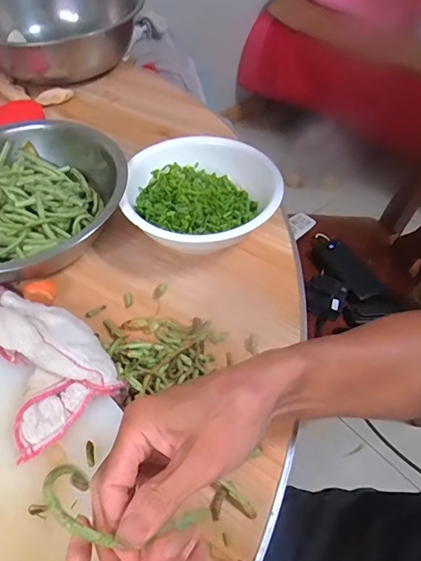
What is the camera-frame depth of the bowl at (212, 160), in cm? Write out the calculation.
Edge pixels: (123, 195), (283, 195)
Real span parallel to the image plane ≈ 19.8 cm
Span in pixels = 283 - 123 = 160 px
Focal length ≈ 440 px
Depth = focal length · real span / span in pixels = 440 · 19.8 / 160 = 54.5 cm
